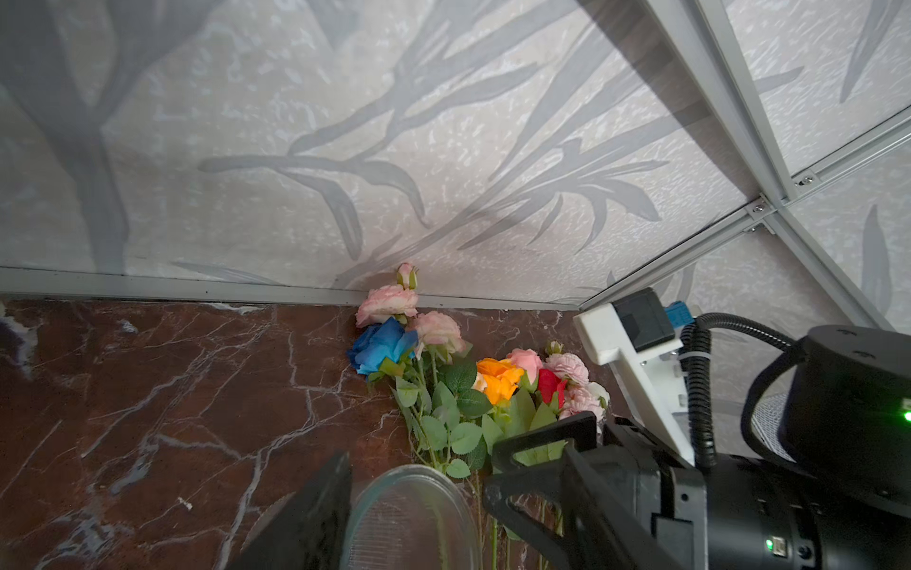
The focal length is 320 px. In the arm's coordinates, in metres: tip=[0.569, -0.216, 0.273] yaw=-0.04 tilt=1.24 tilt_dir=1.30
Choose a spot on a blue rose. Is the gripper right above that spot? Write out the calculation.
Blue rose: at (384, 341)
Where the gripper would land: (372, 499)
Offset right in the picture: about 0.048 m
Offset up in the picture: about 0.154 m
Picture right, in the arm's axes = (cos(yaw), sin(yaw)) = (cos(-0.04), sin(-0.04)) = (0.999, -0.040)
Picture up, in the arm's axes = (-sin(yaw), cos(yaw)) = (0.040, 0.999)
Move = offset right * picture right + offset up * picture up = 0.048 * (0.999, -0.040) + 0.154 * (0.040, 0.999) = (0.054, 0.152) m
Target = tip + move = (0.569, -0.216) + (0.054, 0.152) = (0.623, -0.064) m
Length of the move = sqrt(0.054^2 + 0.152^2) = 0.161 m
Lined up (within 0.02 m)? 0.161 >= 0.02, so no
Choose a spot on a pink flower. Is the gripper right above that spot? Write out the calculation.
Pink flower: at (390, 301)
Where the gripper would land: (372, 499)
Offset right in the picture: about 0.049 m
Offset up in the picture: about 0.203 m
Picture right, in the arm's axes = (cos(yaw), sin(yaw)) = (cos(-0.04), sin(-0.04)) = (0.999, -0.040)
Picture up, in the arm's axes = (-sin(yaw), cos(yaw)) = (0.040, 0.999)
Move = offset right * picture right + offset up * picture up = 0.049 * (0.999, -0.040) + 0.203 * (0.040, 0.999) = (0.057, 0.201) m
Target = tip + move = (0.569, -0.216) + (0.057, 0.201) = (0.626, -0.015) m
Length of the move = sqrt(0.057^2 + 0.201^2) = 0.209 m
Lined up (within 0.02 m)? 0.209 >= 0.02, so no
